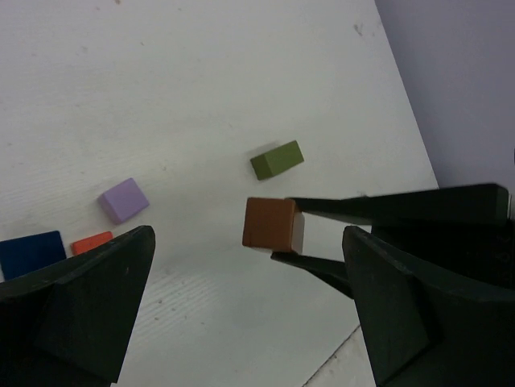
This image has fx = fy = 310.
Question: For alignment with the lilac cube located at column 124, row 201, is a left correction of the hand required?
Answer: yes

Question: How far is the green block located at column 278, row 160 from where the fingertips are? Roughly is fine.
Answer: That's about 256 mm.

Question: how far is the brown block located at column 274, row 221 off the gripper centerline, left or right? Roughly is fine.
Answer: That's 17 mm to the right.

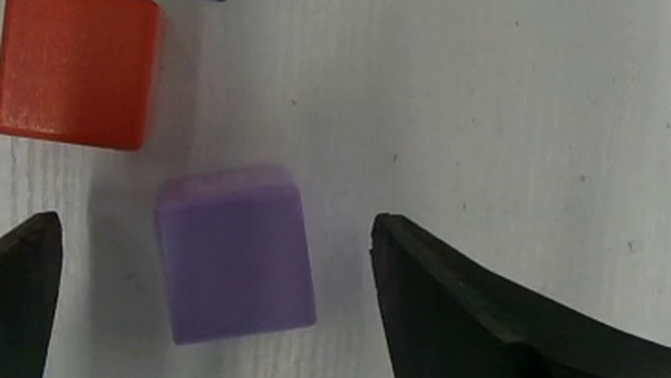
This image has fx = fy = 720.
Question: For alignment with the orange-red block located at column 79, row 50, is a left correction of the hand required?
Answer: yes

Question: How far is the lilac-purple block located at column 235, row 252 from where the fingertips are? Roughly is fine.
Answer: That's about 12 mm.

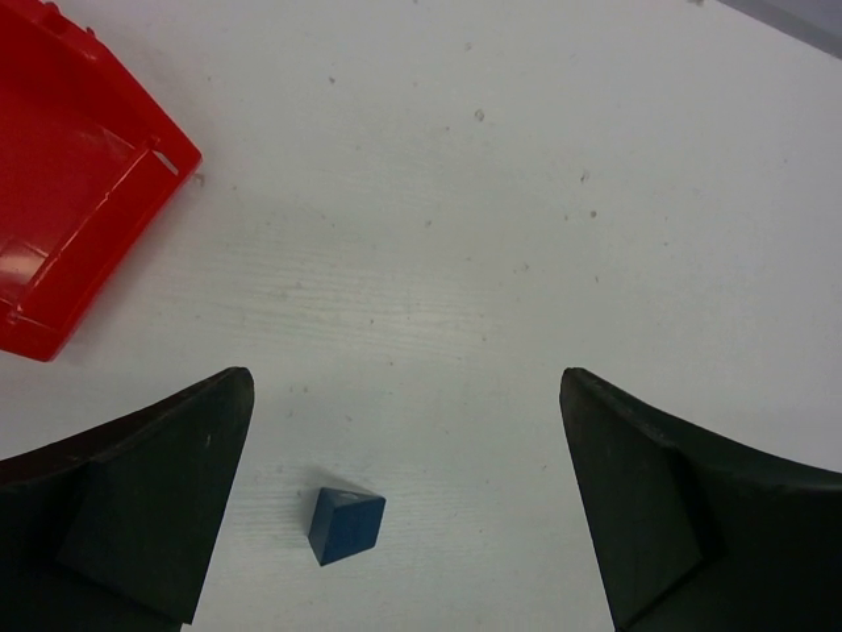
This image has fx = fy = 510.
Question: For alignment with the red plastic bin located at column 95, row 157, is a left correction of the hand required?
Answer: yes

